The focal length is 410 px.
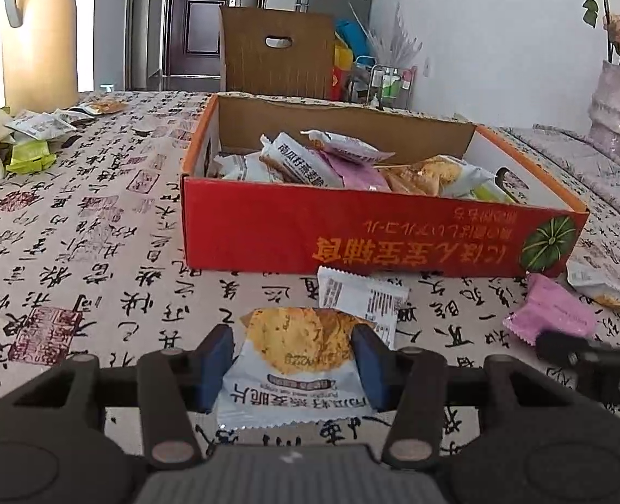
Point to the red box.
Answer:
(367, 241)

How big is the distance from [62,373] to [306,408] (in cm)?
7.2

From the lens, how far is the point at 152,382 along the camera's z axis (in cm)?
8.1

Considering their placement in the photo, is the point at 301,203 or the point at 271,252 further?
the point at 271,252

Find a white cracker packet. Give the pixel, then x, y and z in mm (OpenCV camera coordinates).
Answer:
[297,372], at (-4, 38, 126)

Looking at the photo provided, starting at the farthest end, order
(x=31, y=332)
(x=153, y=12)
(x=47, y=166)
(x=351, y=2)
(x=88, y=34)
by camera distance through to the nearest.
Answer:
(x=153, y=12)
(x=351, y=2)
(x=88, y=34)
(x=47, y=166)
(x=31, y=332)

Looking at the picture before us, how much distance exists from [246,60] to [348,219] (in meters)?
1.070

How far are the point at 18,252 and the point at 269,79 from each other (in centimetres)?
109.5

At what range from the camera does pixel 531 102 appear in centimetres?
116.2

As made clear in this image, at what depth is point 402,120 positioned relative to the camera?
0.454 meters

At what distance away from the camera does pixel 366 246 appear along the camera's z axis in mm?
276

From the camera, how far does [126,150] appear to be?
435 mm

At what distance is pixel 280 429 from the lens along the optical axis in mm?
180

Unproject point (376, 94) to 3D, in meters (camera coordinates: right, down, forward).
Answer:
(0.369, -0.853, 2.083)

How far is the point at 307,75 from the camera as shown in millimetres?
1240

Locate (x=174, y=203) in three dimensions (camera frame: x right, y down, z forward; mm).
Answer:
(-120, -43, 347)

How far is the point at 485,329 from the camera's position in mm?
260

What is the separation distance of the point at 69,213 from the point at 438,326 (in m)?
0.309

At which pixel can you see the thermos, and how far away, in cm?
(41, 29), 45.8 cm

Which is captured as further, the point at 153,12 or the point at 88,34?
the point at 153,12
